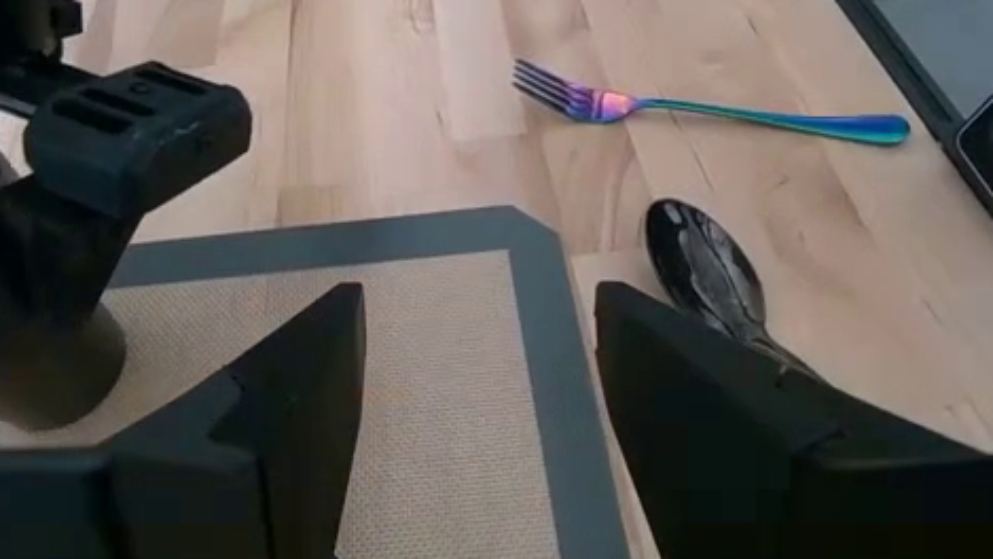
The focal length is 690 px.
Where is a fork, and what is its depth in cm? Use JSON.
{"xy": [598, 106], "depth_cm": 37.3}
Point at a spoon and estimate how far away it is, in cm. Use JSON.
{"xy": [706, 274], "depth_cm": 28.9}
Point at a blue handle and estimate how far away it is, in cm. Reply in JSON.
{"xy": [879, 128], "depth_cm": 35.0}
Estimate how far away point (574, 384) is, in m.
0.285
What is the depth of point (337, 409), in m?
0.086
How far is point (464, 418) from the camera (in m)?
0.280
